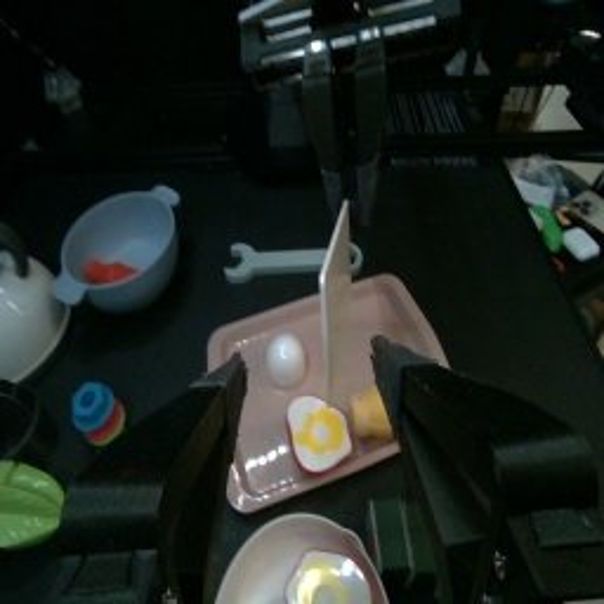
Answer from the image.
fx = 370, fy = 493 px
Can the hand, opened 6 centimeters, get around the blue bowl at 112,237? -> No
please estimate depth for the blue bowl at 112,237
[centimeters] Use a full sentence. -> Looking through the camera, the blue bowl at 112,237 is about 44.2 centimeters away.
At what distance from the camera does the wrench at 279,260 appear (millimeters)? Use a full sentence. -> The wrench at 279,260 has a depth from the camera of 452 millimeters.
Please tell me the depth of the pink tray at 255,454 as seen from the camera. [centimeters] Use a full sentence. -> The z-distance from the camera to the pink tray at 255,454 is 33.2 centimeters.
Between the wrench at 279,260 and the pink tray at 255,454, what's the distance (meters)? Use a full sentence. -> A string stretched from the wrench at 279,260 to the pink tray at 255,454 would measure 0.185 meters.
